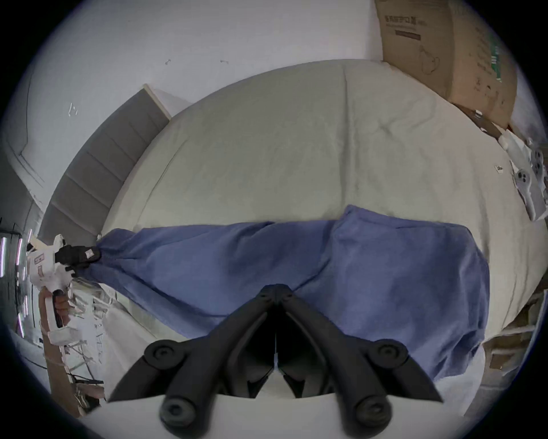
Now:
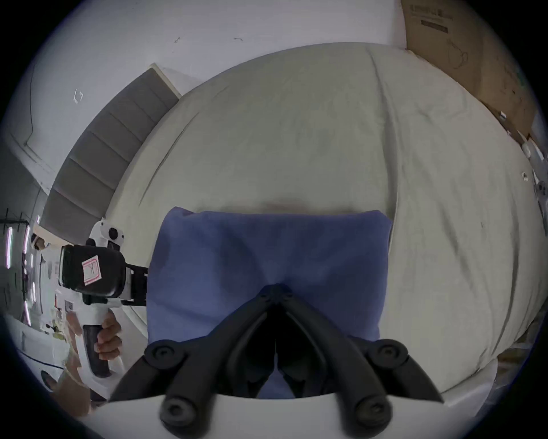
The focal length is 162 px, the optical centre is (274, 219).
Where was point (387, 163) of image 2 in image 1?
[342, 180]
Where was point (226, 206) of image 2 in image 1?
[211, 223]
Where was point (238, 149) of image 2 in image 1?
[221, 174]
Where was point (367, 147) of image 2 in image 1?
[325, 168]
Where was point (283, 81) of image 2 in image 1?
[262, 107]
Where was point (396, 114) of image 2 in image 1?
[357, 133]
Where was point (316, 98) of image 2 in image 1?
[288, 125]
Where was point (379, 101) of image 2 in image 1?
[343, 122]
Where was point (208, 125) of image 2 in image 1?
[196, 150]
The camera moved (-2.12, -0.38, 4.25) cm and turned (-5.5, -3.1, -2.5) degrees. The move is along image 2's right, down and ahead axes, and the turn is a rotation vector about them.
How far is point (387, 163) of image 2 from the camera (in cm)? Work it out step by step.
Same point in image 1: (342, 180)
Lens distortion: too large to triangulate
Depth by eye ≈ 13.8 cm
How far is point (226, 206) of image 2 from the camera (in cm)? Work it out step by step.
Same point in image 1: (211, 223)
Lens distortion: small
Without the rotation = (211, 223) rotated by (5.5, 3.1, 2.5) degrees = (221, 205)
Shift in x = 221 - 226 = -5 px, too small to triangulate
Depth by eye ≈ 18.8 cm
